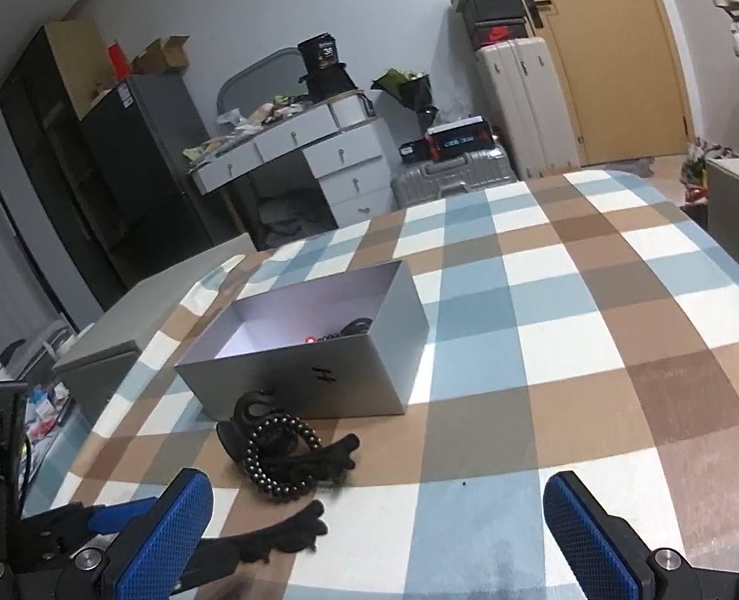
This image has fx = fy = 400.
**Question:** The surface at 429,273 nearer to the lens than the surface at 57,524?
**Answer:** no

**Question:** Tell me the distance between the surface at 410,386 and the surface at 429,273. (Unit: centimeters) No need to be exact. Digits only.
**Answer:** 17

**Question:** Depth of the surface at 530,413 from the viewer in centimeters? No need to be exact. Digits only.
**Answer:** 20

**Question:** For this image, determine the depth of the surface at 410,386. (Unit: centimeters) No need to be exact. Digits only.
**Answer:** 26

